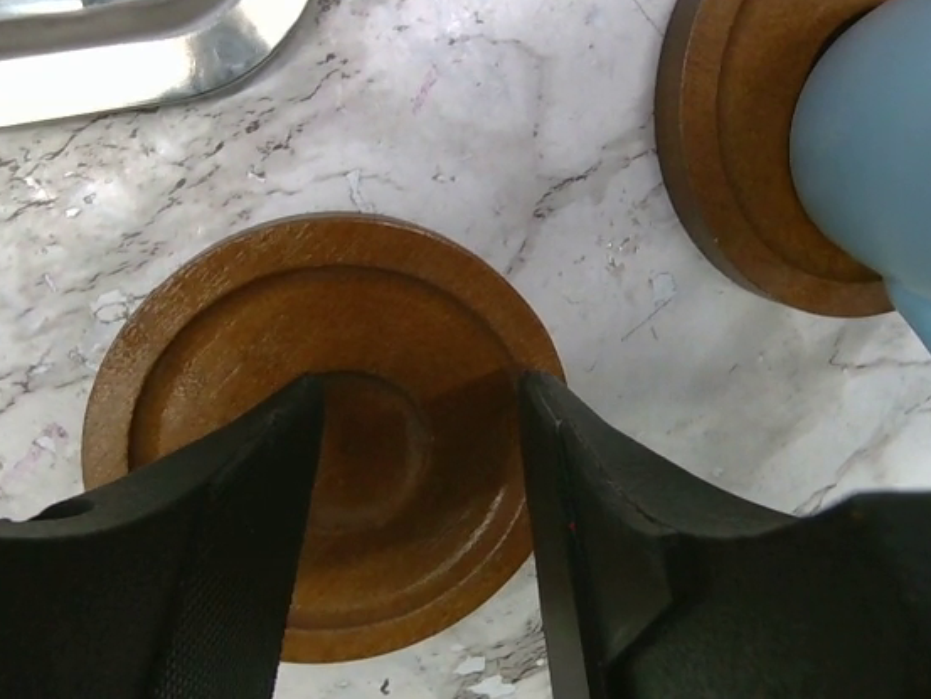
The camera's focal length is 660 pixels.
Input: Would you be wrong to say the blue cup is in neither the centre nor the left of the picture?
Output: No
Input: In the camera's view, would moving the gripper a little to the right bring it sideways nearer to the blue cup?
Output: Yes
